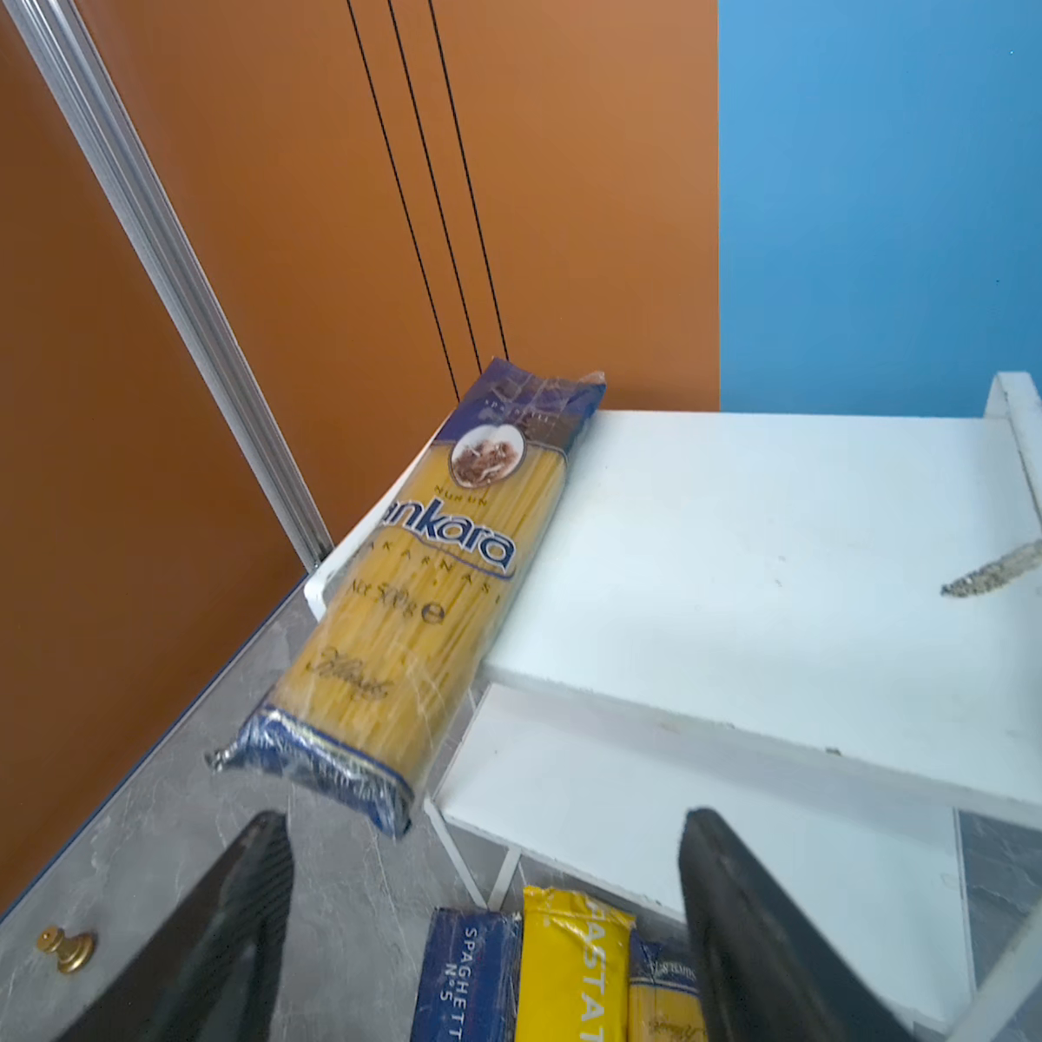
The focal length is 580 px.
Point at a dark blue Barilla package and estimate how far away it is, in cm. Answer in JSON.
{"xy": [471, 964], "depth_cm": 43.2}
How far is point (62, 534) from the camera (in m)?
0.640
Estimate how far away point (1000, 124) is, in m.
0.337
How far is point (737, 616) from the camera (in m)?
0.235
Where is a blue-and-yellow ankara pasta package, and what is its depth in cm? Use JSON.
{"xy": [349, 725], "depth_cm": 20.4}
